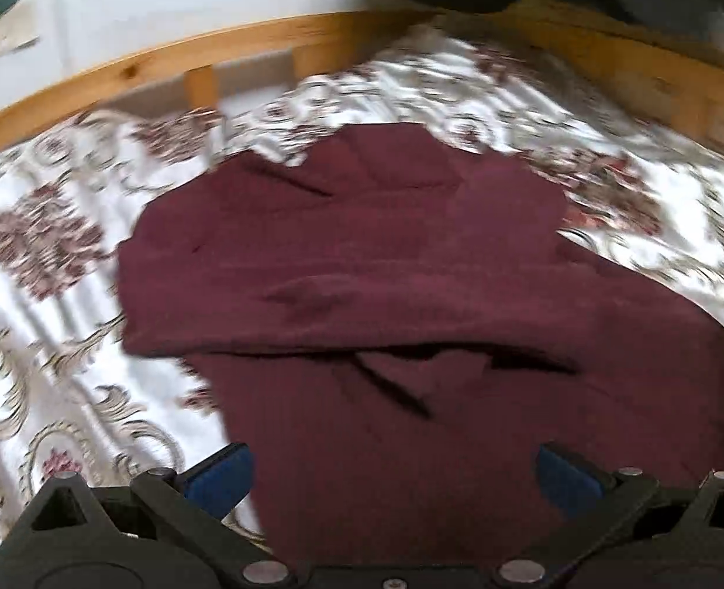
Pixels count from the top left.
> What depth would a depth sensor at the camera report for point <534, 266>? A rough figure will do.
333 millimeters
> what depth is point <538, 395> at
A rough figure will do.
247 millimeters
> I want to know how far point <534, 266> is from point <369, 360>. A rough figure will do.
160 millimeters
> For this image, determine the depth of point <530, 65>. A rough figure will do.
626 millimeters
